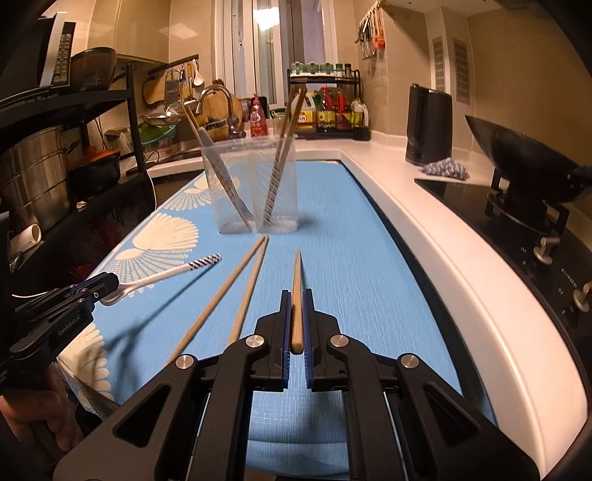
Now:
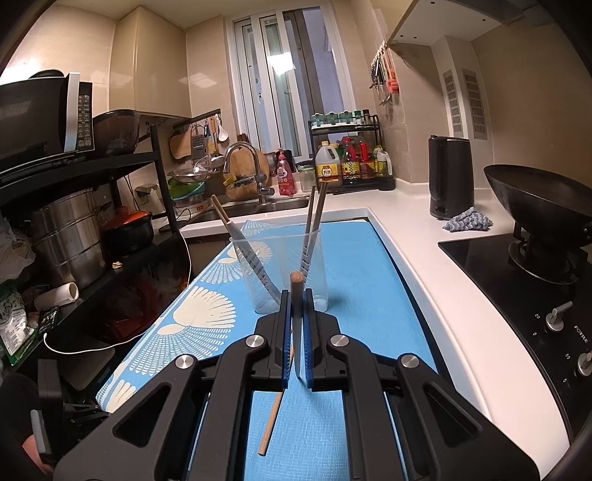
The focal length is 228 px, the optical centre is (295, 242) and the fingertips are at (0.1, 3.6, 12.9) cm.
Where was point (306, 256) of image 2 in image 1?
[277, 172]
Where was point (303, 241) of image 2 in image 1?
[274, 156]
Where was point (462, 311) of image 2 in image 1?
[445, 231]
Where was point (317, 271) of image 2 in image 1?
[289, 196]
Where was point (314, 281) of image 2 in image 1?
[284, 203]
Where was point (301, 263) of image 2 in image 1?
[271, 179]
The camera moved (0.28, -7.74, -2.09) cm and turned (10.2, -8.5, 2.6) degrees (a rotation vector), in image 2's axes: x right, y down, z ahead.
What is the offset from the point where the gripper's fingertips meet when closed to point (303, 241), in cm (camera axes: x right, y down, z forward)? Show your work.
In image 1: (274, 156)
Lens distortion: too large to triangulate
Estimated depth ≈ 34.3 cm
Right of the camera = (x - centre x) · depth / focal length = (303 - 295) · 34.3 / 228 = 1.2 cm
Down from the camera = (y - centre y) · depth / focal length = (241 - 242) · 34.3 / 228 = -0.2 cm
From the fingertips = (right, down, depth) - fingertips = (1.2, -0.2, 34.3) - (0.1, 3.6, 12.9) = (1.1, -3.8, 21.4) cm
Between the fingers? no
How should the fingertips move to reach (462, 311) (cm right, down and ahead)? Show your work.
In image 1: (445, 231)
Lens distortion: too large to triangulate
Estimated depth ≈ 24.0 cm
Right of the camera ≈ 23.0 cm
Down from the camera ≈ 9.5 cm
From the fingertips = (right, down, depth) - fingertips = (23.0, 9.5, 24.0) - (0.1, 3.6, 12.9) = (22.9, 5.9, 11.1) cm
Between the fingers? no
